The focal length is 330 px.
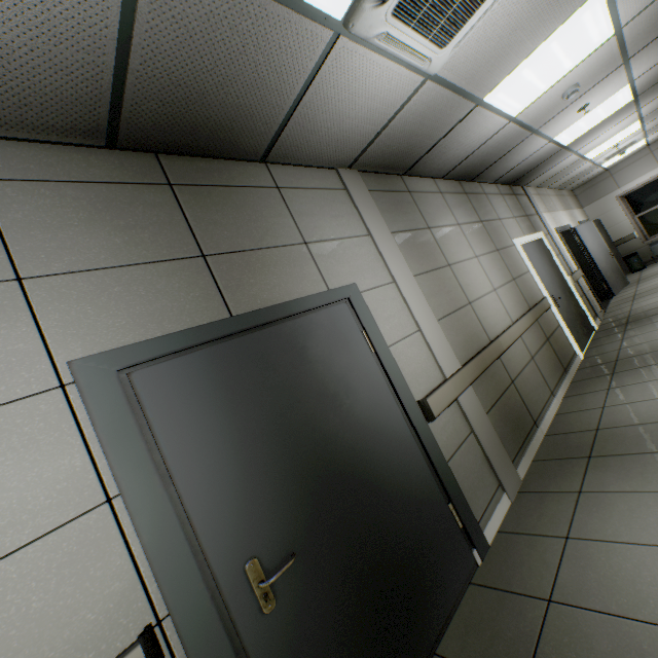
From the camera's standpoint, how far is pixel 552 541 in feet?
7.19

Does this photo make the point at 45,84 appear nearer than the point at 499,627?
Yes

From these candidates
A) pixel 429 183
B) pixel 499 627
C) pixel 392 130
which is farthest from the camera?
pixel 429 183

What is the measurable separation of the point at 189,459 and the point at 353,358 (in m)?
1.21

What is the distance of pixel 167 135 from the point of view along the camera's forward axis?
74.2 inches

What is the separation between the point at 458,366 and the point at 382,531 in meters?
1.62

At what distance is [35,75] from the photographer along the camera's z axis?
52.8 inches

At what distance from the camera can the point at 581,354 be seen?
5285 mm

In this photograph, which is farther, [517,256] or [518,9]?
[517,256]

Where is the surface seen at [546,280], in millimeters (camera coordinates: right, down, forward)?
(3754, -843, 5680)

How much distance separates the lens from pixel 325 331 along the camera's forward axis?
2.24 m

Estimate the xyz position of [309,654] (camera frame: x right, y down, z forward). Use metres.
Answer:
(-0.09, 1.46, 1.48)

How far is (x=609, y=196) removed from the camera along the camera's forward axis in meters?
10.7

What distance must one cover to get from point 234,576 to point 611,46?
5376mm

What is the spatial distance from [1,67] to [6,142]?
0.38 metres

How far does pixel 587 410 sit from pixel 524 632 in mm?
2698

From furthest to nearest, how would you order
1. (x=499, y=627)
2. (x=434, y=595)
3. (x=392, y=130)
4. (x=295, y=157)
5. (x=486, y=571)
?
(x=392, y=130)
(x=295, y=157)
(x=486, y=571)
(x=434, y=595)
(x=499, y=627)

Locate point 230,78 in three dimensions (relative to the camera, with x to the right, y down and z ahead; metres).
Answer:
(-0.52, -1.33, 1.74)

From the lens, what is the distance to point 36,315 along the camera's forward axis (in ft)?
4.46

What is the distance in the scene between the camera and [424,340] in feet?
9.55

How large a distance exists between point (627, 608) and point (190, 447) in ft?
7.39

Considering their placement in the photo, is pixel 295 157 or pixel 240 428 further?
pixel 295 157

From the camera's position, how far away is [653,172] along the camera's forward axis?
9.91m
